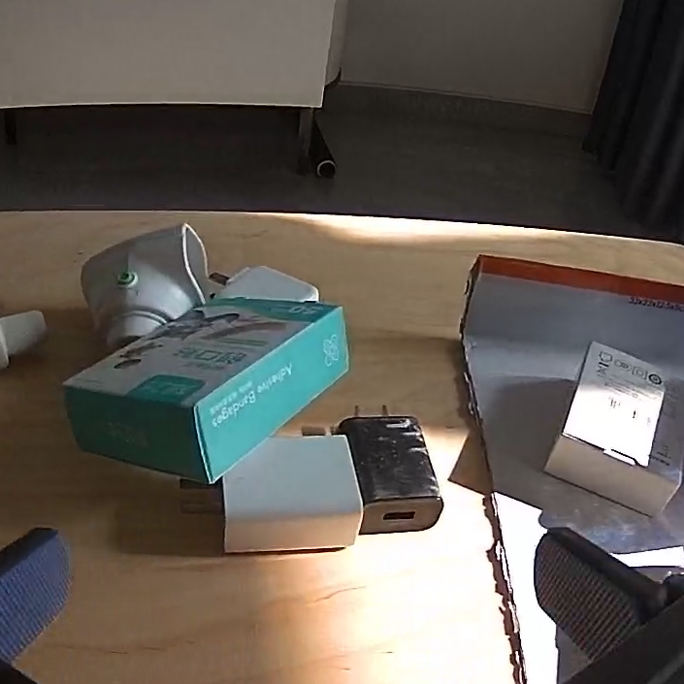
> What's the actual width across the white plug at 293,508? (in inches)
about 1.5 in
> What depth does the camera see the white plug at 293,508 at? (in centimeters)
about 22.4 cm
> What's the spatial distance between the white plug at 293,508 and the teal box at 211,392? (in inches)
about 1.8 in
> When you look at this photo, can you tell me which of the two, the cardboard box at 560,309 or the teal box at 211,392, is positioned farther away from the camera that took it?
the cardboard box
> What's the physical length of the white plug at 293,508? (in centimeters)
about 5.8 cm
